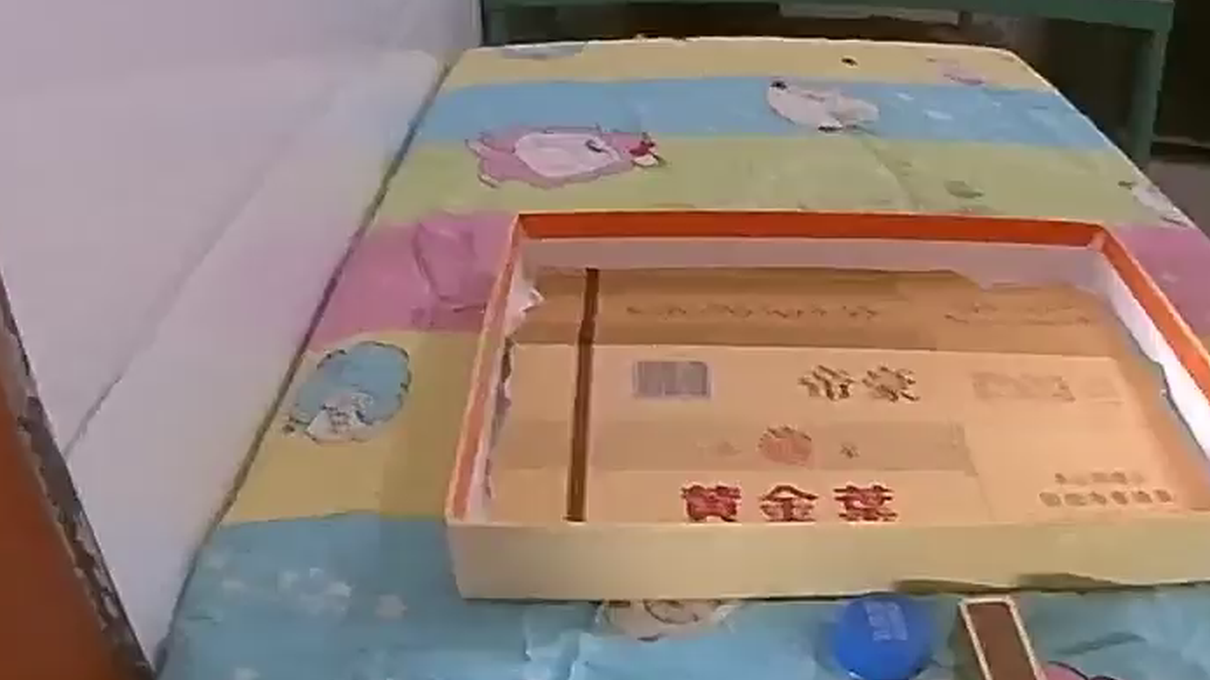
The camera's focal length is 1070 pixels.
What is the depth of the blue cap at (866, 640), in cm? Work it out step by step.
True size ≈ 3.3 cm
Endpoints: (827, 640), (934, 640)
Apparent size = 934 − 827 = 107 px
Distance from the camera = focal length × true size / apparent size = 1070 × 3.3 / 107 = 33.0 cm
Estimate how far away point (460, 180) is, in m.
0.635
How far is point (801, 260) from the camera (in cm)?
51.7
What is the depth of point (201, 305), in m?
0.377
